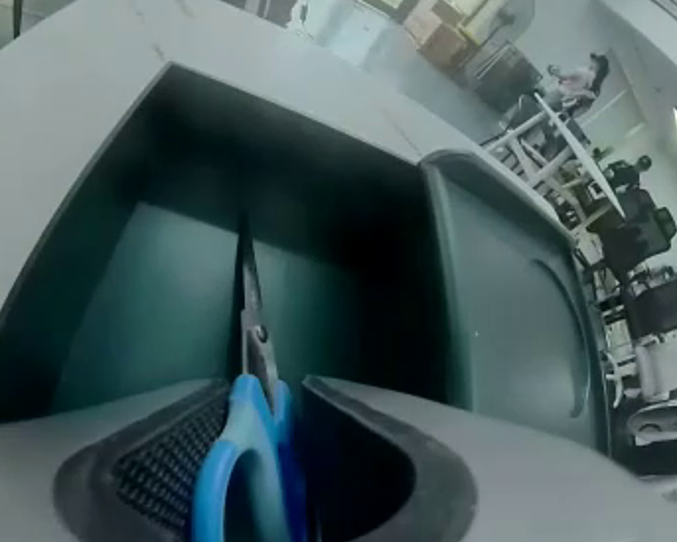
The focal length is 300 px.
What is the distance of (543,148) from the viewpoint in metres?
2.180

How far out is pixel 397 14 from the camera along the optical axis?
128.54 inches

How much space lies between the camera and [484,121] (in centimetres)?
338.4

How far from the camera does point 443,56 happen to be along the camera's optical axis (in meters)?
3.311

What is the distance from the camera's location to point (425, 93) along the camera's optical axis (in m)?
2.674

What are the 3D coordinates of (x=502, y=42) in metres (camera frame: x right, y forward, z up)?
(2.336, 3.159, 2.873)

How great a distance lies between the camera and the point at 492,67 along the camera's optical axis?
3496mm

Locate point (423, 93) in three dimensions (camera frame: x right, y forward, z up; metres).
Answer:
(0.904, 2.648, 1.702)

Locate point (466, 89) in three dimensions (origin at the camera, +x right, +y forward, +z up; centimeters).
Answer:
(187.7, 363.3, 240.4)

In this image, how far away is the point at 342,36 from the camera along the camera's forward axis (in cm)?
233.2

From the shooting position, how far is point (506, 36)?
3078 millimetres

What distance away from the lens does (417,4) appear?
3162 mm
